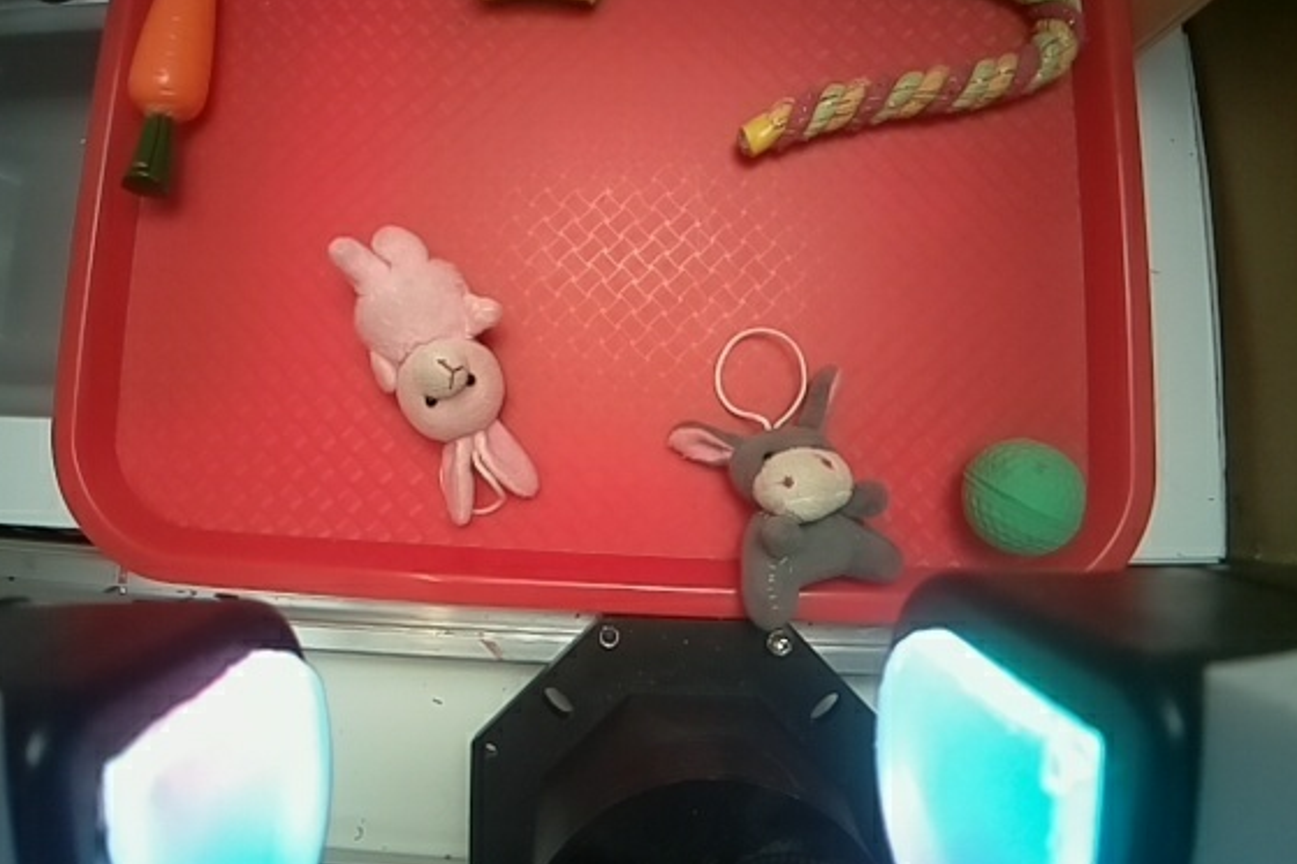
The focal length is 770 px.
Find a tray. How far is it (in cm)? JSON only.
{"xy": [955, 258], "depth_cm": 29.1}
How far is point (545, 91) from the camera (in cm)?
30.2
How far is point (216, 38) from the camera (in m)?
0.308
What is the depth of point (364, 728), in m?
0.283
